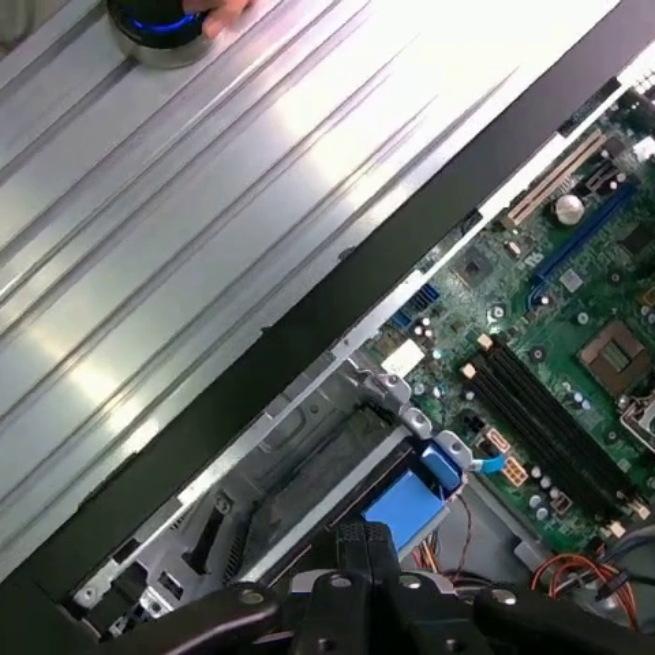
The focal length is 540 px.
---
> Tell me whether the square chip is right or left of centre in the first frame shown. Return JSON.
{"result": "right"}
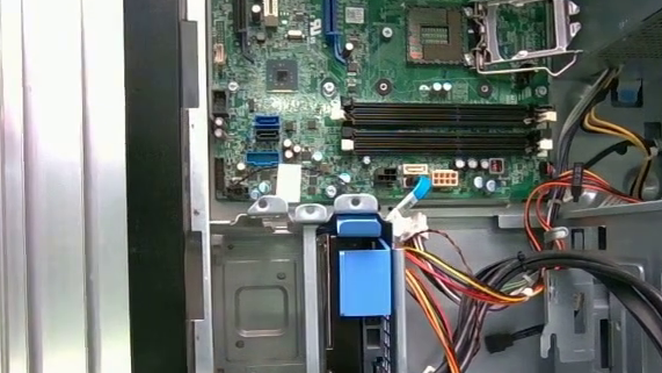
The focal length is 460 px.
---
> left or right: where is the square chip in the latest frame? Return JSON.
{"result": "right"}
